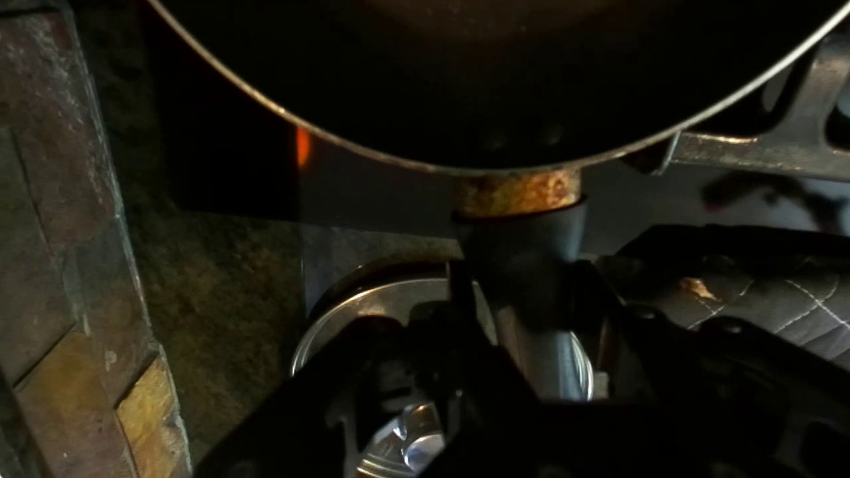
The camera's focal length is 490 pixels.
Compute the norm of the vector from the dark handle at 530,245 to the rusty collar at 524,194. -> ~1.6 centimetres
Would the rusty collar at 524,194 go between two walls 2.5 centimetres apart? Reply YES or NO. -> YES
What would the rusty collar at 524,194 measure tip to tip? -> ~3.6 centimetres
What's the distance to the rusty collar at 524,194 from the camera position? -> ~13.8 centimetres
